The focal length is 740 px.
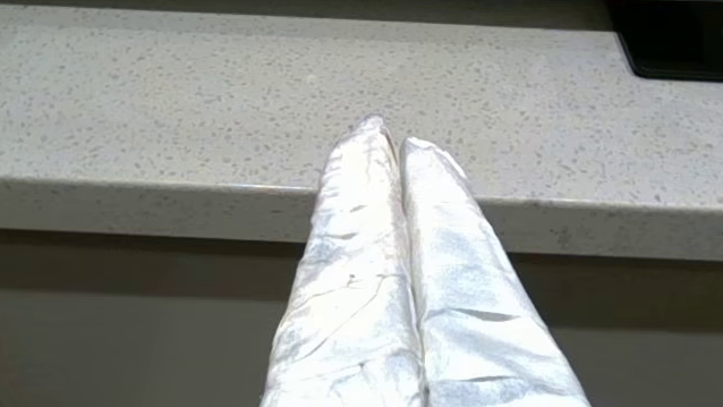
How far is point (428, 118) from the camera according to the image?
0.387 meters

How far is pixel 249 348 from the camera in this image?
435 mm

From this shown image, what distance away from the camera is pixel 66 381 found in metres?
0.463

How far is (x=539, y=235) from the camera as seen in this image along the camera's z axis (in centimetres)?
36.3

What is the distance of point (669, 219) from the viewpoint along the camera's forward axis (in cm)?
35.9

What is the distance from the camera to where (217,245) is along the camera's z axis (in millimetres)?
360

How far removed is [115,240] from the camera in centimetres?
36.3

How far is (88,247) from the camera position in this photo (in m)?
0.366
